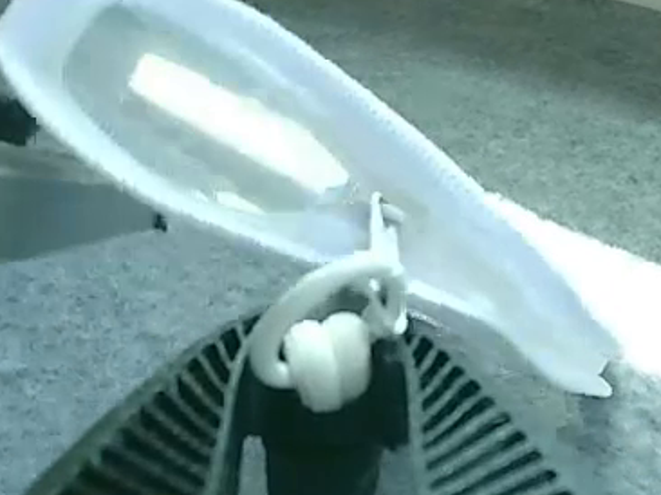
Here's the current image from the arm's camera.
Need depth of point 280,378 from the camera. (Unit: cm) About 11.8 cm
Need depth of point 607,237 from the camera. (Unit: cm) About 35.0 cm
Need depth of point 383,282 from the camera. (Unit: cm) About 12.4 cm
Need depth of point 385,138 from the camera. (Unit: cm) About 15.6 cm
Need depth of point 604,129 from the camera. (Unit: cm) About 40.3 cm
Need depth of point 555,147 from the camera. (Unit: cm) About 39.6 cm
